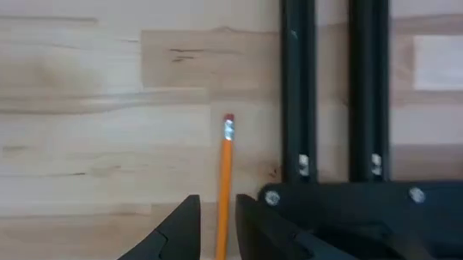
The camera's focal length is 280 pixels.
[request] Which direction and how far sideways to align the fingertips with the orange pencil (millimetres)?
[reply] Right 18 millimeters
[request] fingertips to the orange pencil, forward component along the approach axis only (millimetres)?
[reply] 119 millimeters
